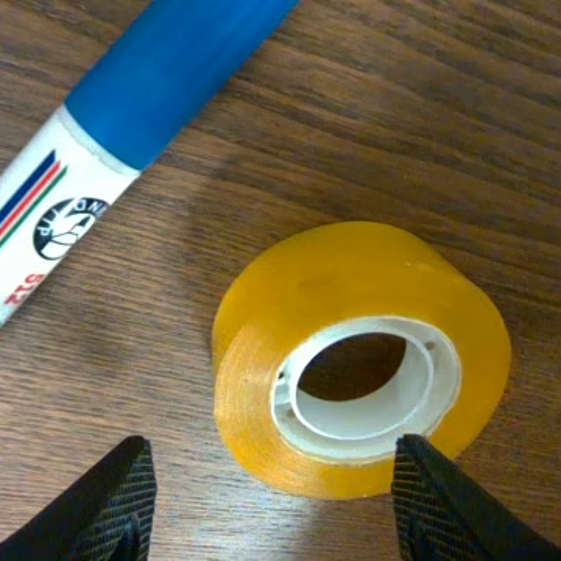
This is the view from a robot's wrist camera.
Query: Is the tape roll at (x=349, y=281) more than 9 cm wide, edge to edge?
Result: nope
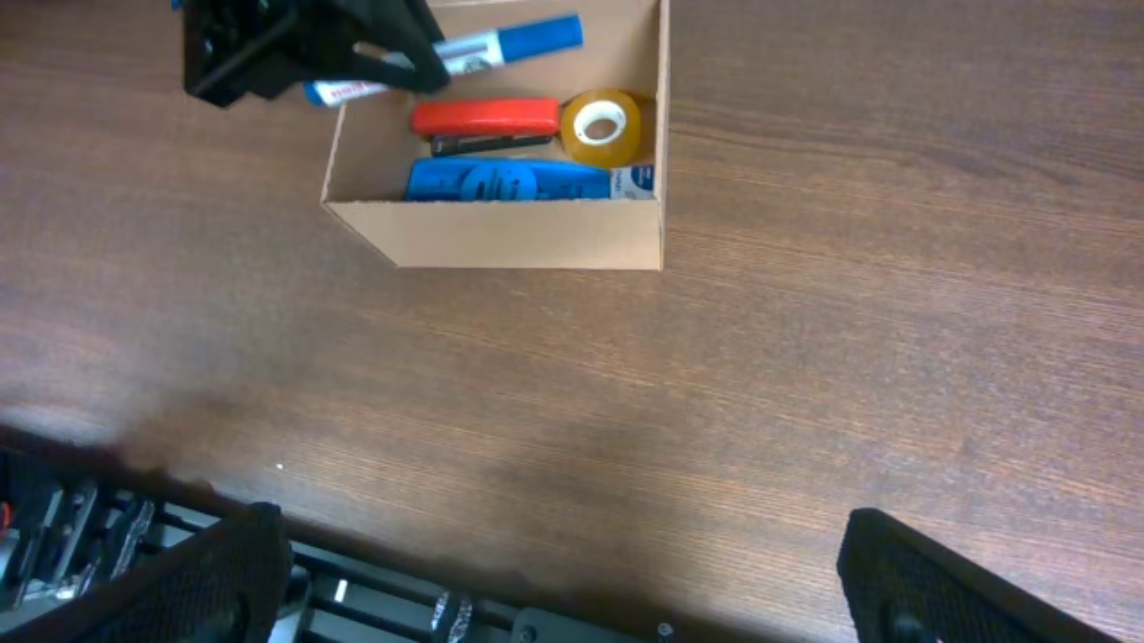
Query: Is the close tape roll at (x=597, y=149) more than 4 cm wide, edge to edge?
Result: yep
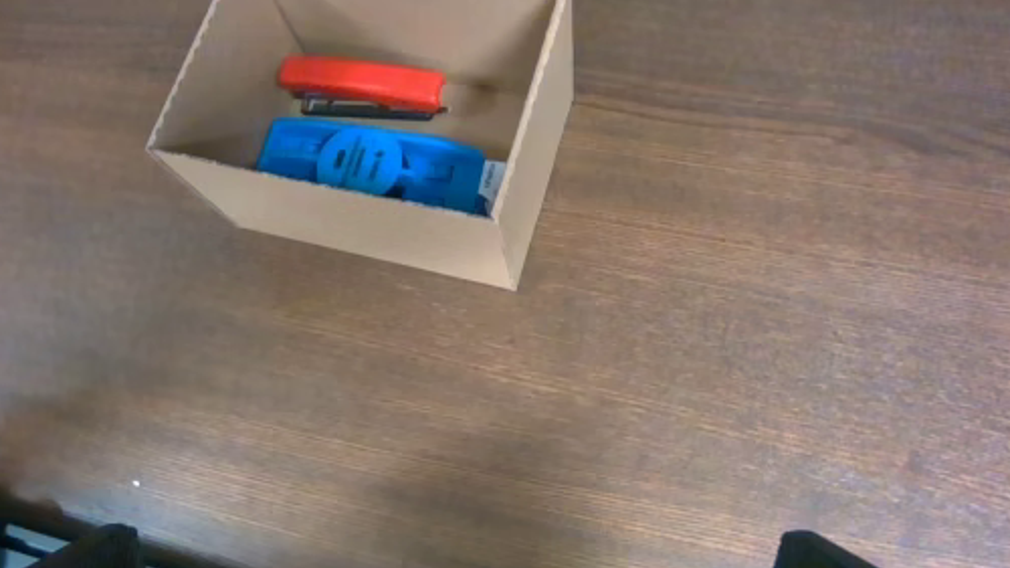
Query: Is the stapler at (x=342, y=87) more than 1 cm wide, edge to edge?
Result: yep
